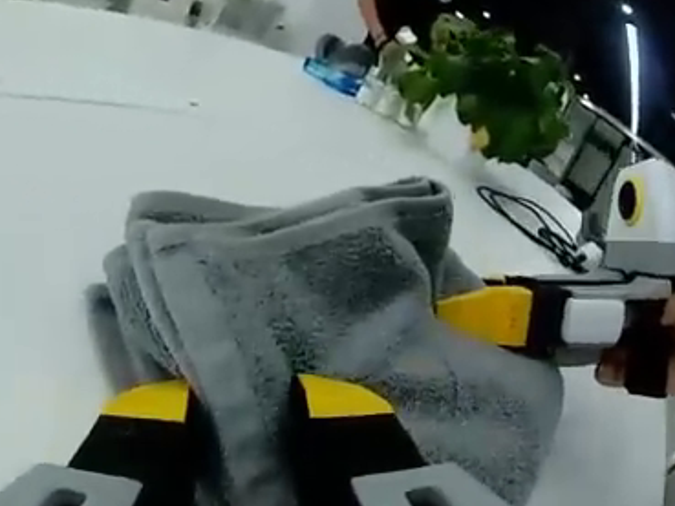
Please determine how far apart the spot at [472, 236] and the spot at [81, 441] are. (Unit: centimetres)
39.2
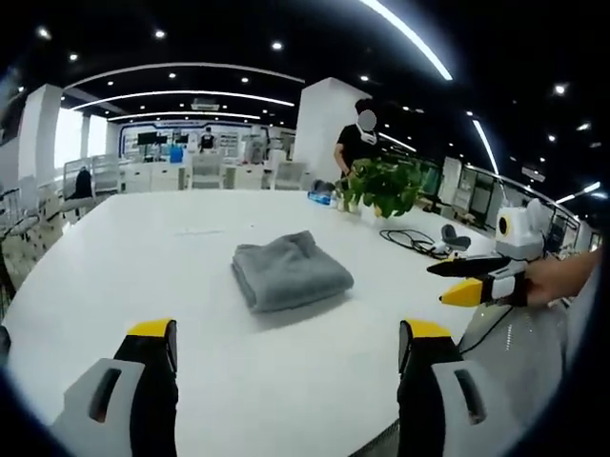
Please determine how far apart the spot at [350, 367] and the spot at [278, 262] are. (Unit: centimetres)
21.0
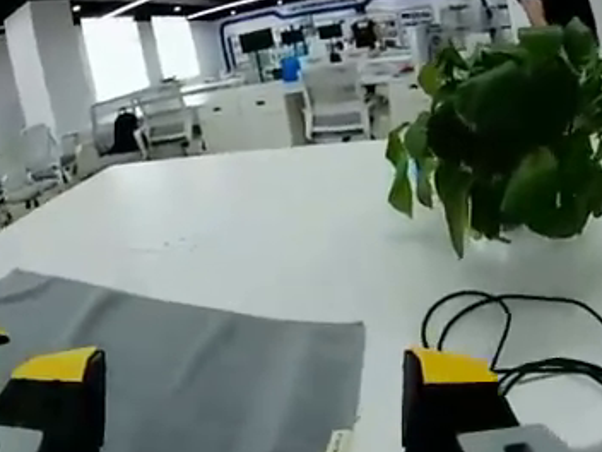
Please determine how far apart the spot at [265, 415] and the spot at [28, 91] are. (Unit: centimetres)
515.6
